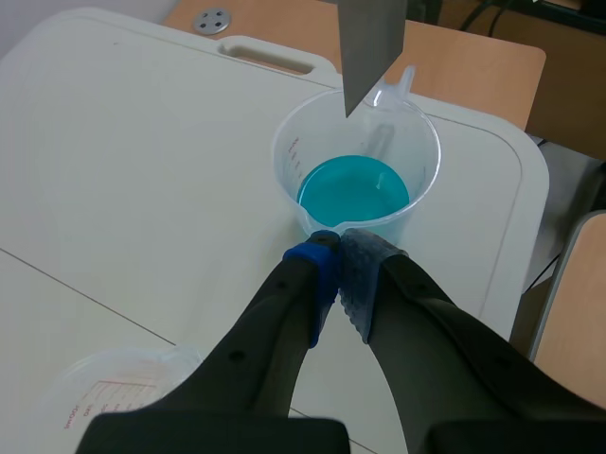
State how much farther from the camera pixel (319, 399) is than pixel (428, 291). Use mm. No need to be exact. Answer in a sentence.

The depth of pixel (319, 399) exceeds that of pixel (428, 291) by 144 millimeters.

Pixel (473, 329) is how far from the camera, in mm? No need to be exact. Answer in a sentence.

In camera coordinates, pixel (473, 329) has a depth of 76 millimeters.

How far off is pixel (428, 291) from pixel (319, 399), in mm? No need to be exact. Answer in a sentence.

Going straight from pixel (319, 399) to pixel (428, 291) covers 171 millimeters.

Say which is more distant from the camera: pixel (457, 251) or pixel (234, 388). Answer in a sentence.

Between pixel (234, 388) and pixel (457, 251), the one that lies farther from the camera is pixel (457, 251).

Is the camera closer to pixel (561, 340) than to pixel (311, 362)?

No.

